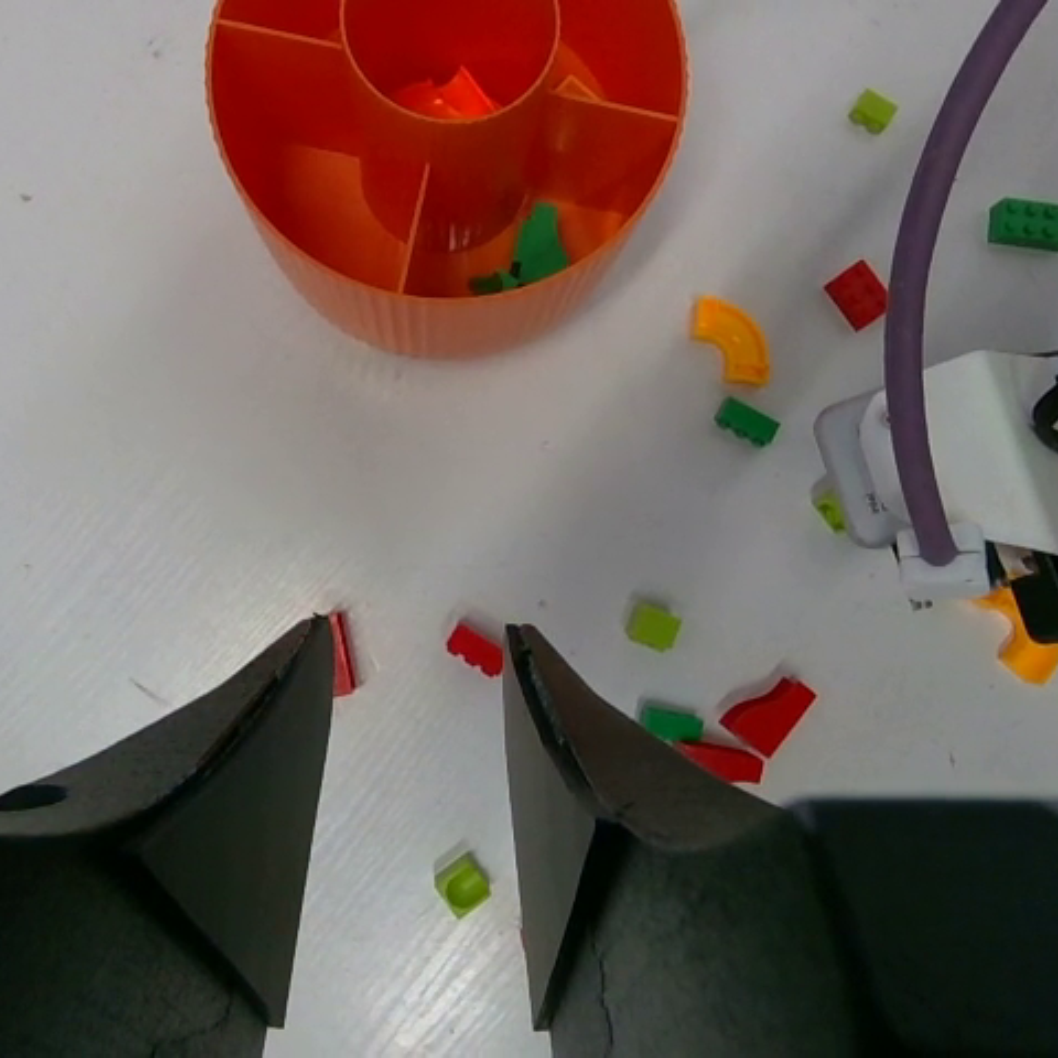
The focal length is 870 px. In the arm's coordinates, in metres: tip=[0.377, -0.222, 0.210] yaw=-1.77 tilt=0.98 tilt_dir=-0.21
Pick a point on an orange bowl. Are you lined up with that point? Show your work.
Orange bowl: at (395, 133)
Spot straight below the gripper: (434, 625)
Gap right in the image ≈ -0.010 m
Gap up in the image ≈ 0.143 m
Image right, in the arm's axes = (cos(yaw), sin(yaw)) = (cos(-1.77), sin(-1.77)) = (-0.198, -0.980)
Image up, in the arm's axes = (-sin(yaw), cos(yaw)) = (0.980, -0.198)
Move = gap right × image right + gap up × image up = -0.010 × (-0.198, -0.980) + 0.143 × (0.980, -0.198) = (0.142, -0.019) m
Goal = tip + move = (0.377, -0.222) + (0.142, -0.019) = (0.519, -0.241) m
Length of the move = √(0.142² + (-0.019)²) = 0.143 m
Lined up (within 0.02 m)? 0.143 ≥ 0.02, so no
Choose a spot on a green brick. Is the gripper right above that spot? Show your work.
Green brick: at (1032, 225)
Spot straight below the gripper: (434, 625)
Gap right in the image ≈ 0.245 m
Gap up in the image ≈ 0.166 m
Image right, in the arm's axes = (cos(yaw), sin(yaw)) = (cos(-1.77), sin(-1.77)) = (-0.198, -0.980)
Image up, in the arm's axes = (-sin(yaw), cos(yaw)) = (0.980, -0.198)
Move = gap right × image right + gap up × image up = 0.245 × (-0.198, -0.980) + 0.166 × (0.980, -0.198) = (0.114, -0.273) m
Goal = tip + move = (0.377, -0.222) + (0.114, -0.273) = (0.491, -0.495) m
Length of the move = √(0.114² + (-0.273)²) = 0.296 m
Lined up (within 0.02 m)? 0.296 ≥ 0.02, so no
